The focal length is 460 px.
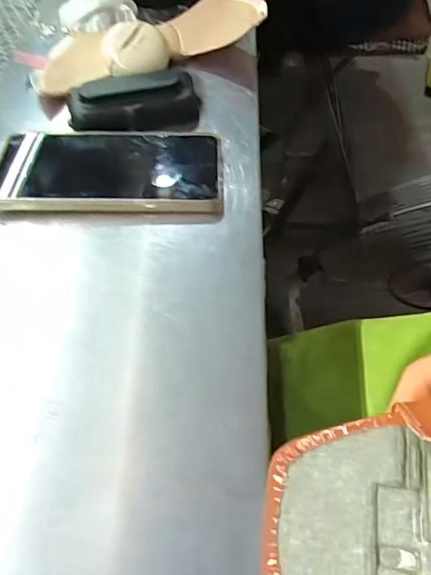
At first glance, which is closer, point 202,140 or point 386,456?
point 386,456

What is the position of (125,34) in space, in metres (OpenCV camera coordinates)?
(-0.076, -0.212, 0.380)

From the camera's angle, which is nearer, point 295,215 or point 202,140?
point 202,140

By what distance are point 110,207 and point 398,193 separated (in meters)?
0.591

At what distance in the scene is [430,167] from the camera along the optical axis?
1748 millimetres

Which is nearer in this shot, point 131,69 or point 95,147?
point 95,147

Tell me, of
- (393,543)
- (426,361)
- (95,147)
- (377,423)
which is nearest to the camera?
(393,543)

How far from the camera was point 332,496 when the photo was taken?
0.554ft

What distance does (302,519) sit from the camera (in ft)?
0.554

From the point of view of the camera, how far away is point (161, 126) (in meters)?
0.370

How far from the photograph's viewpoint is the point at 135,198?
30.8 cm

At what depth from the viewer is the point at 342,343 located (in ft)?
1.320

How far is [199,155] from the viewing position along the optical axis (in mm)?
337

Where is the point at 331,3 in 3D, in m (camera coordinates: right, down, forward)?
(0.191, -0.467, 0.751)

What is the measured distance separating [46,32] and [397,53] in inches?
26.60

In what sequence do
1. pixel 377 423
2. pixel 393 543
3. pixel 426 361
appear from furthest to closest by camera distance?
1. pixel 426 361
2. pixel 377 423
3. pixel 393 543

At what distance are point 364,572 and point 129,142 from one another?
300 millimetres

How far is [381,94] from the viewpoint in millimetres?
1677

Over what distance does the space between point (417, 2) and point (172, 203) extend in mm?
808

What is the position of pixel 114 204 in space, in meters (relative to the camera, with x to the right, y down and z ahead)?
(-0.069, -0.057, 0.311)

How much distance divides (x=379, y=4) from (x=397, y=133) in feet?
3.197

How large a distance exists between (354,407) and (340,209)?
2.834 feet

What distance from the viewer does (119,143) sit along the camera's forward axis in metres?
0.343
